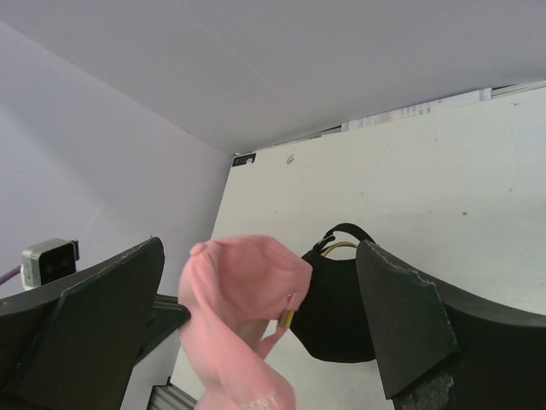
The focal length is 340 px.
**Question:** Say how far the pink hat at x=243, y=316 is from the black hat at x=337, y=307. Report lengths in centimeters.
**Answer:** 13.0 cm.

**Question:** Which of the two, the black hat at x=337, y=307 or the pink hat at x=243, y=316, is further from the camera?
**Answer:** The black hat.

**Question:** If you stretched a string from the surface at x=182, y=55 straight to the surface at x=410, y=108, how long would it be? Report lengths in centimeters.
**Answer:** 50.7 cm.

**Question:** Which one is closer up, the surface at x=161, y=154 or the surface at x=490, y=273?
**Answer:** The surface at x=490, y=273.

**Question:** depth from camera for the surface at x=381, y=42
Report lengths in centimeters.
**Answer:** 57.6 cm.

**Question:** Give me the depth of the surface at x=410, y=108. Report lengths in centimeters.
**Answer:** 71.3 cm.

